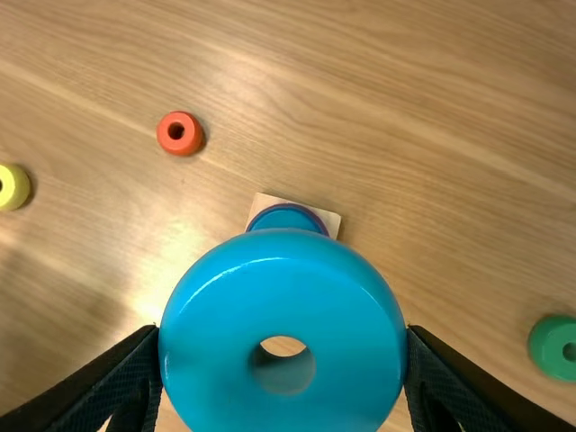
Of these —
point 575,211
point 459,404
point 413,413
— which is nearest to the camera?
point 459,404

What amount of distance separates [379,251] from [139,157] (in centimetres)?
25.8

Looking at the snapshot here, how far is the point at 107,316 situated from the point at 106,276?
0.132ft

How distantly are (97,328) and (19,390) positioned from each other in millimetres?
105

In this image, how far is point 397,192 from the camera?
13.33 inches

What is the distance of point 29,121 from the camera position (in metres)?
0.365

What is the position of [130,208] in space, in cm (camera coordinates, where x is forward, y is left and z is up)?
(35.5, 15.4, 0.9)

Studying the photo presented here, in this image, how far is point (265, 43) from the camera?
0.350 metres

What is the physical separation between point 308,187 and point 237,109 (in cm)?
10.7

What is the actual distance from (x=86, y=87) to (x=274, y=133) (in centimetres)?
20.5

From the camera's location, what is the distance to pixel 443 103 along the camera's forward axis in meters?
0.338

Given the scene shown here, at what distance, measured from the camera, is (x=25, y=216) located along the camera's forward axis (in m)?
0.362

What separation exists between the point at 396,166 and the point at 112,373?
1.044ft

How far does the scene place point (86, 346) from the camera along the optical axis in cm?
35.4

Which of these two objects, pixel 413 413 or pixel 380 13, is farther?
pixel 380 13

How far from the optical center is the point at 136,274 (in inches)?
13.90

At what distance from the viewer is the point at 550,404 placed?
0.325 meters

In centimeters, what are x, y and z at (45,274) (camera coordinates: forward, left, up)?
(35.9, 24.6, -5.9)

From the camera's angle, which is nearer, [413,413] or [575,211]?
[413,413]

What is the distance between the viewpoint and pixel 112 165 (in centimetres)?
35.8

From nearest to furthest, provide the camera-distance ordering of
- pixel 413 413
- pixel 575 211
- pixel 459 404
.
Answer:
1. pixel 459 404
2. pixel 413 413
3. pixel 575 211

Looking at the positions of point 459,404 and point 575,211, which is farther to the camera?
point 575,211

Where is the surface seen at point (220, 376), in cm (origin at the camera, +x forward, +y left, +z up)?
(8.5, 1.5, -3.9)
